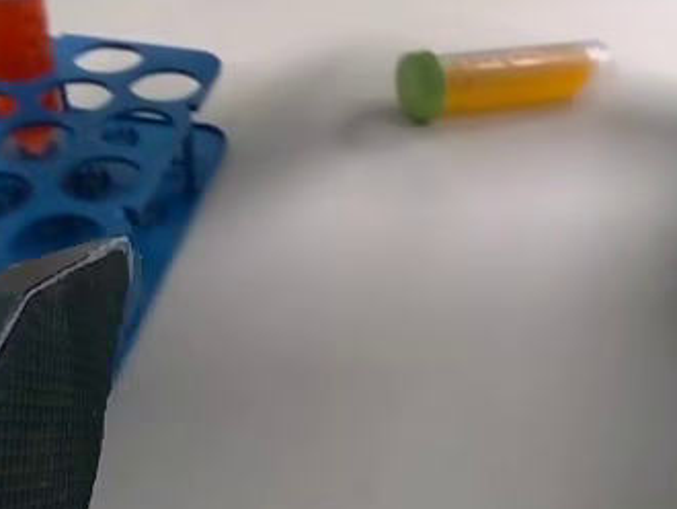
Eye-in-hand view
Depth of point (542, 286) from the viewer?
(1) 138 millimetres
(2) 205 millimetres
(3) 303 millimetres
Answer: (3) 303 millimetres
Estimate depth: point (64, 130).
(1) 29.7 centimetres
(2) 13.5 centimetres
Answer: (1) 29.7 centimetres
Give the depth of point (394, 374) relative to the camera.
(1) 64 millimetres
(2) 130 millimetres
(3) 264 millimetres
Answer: (3) 264 millimetres
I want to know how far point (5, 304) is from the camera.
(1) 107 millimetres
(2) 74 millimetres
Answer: (2) 74 millimetres
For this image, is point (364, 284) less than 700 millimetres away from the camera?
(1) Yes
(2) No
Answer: (1) Yes
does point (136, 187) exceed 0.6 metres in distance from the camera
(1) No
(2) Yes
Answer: (1) No
